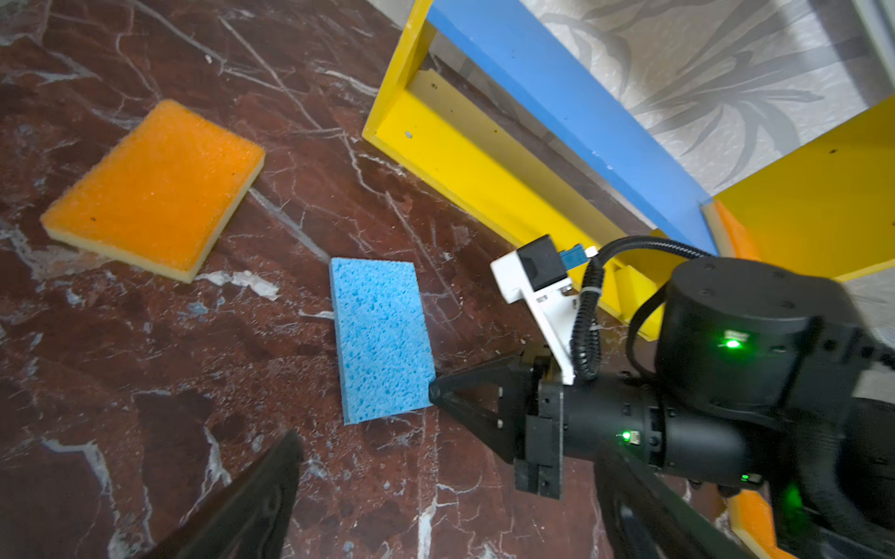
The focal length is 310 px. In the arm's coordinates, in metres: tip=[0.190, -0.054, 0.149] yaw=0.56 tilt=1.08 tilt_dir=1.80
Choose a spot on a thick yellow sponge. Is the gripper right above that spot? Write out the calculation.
Thick yellow sponge: at (147, 210)
Going straight down, the gripper lands at: (321, 468)
Gap right in the image ~ -0.135 m
Gap up in the image ~ 0.132 m
Image right, in the arm's axes = (cos(yaw), sin(yaw)) = (cos(0.56), sin(0.56)) = (0.847, 0.531)
Image up, in the arm's axes = (-sin(yaw), cos(yaw)) = (-0.531, 0.847)
Move = gap right * image right + gap up * image up = -0.135 * (0.847, 0.531) + 0.132 * (-0.531, 0.847) = (-0.184, 0.040) m
Target = tip + move = (0.190, -0.054) + (-0.184, 0.040) = (0.006, -0.014) m
Distance to move = sqrt((-0.184)**2 + 0.040**2) = 0.188 m
Lined up (within 0.02 m)? 0.188 >= 0.02, so no
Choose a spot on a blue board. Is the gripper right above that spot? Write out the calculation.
Blue board: at (492, 30)
Going straight down, the gripper lands at: (321, 468)
Gap right in the image ~ 0.062 m
Gap up in the image ~ 0.334 m
Image right, in the arm's axes = (cos(yaw), sin(yaw)) = (cos(0.56), sin(0.56)) = (0.847, 0.531)
Image up, in the arm's axes = (-sin(yaw), cos(yaw)) = (-0.531, 0.847)
Move = gap right * image right + gap up * image up = 0.062 * (0.847, 0.531) + 0.334 * (-0.531, 0.847) = (-0.125, 0.316) m
Target = tip + move = (0.190, -0.054) + (-0.125, 0.316) = (0.065, 0.262) m
Distance to move = sqrt((-0.125)**2 + 0.316**2) = 0.340 m
Lined up (within 0.02 m)? 0.340 >= 0.02, so no
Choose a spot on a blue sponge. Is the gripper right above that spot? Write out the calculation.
Blue sponge: at (387, 365)
Going straight down, the gripper lands at: (321, 468)
Gap right in the image ~ 0.034 m
Gap up in the image ~ 0.065 m
Image right, in the arm's axes = (cos(yaw), sin(yaw)) = (cos(0.56), sin(0.56)) = (0.847, 0.531)
Image up, in the arm's axes = (-sin(yaw), cos(yaw)) = (-0.531, 0.847)
Move = gap right * image right + gap up * image up = 0.034 * (0.847, 0.531) + 0.065 * (-0.531, 0.847) = (-0.006, 0.073) m
Target = tip + move = (0.190, -0.054) + (-0.006, 0.073) = (0.184, 0.019) m
Distance to move = sqrt((-0.006)**2 + 0.073**2) = 0.073 m
Lined up (within 0.02 m)? 0.073 >= 0.02, so no
